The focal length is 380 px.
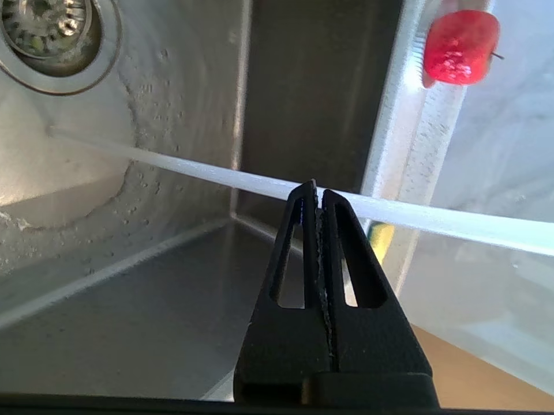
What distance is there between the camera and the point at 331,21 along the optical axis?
0.435 m

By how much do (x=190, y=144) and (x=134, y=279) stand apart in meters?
0.183

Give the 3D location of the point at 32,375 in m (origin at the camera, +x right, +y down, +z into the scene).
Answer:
(-0.213, 0.147, 0.324)

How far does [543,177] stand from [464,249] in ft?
0.456

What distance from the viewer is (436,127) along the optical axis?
507 millimetres

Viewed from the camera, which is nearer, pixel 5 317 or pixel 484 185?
pixel 5 317

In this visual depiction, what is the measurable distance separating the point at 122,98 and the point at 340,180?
0.894 feet

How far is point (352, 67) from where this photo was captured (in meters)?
0.438

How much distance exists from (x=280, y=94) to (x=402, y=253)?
0.306 m

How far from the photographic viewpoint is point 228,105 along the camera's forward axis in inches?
20.50

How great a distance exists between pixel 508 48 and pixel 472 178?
0.534 ft

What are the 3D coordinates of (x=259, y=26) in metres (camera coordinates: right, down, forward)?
(-0.023, -0.233, 0.485)

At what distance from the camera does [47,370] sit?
330 millimetres

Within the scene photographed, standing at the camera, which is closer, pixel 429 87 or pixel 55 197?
pixel 55 197

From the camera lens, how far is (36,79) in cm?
32.0

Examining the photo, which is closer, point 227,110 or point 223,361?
point 223,361

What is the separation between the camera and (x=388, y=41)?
0.410m

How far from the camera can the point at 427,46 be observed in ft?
1.379

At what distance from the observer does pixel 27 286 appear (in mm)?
374

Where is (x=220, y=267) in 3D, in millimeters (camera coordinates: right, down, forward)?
(-76, 82, 509)

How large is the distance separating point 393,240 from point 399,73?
0.875ft
